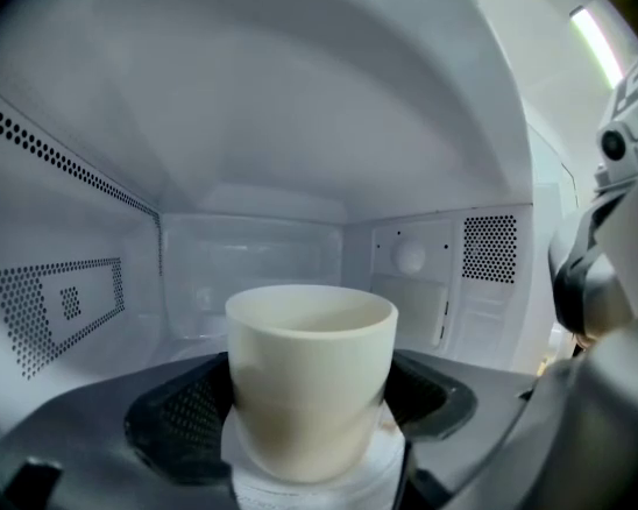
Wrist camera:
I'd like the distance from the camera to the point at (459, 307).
Estimated at 14.8 cm.
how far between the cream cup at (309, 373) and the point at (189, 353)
I get 23.1 cm.
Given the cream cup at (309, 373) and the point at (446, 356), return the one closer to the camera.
Looks like the cream cup at (309, 373).
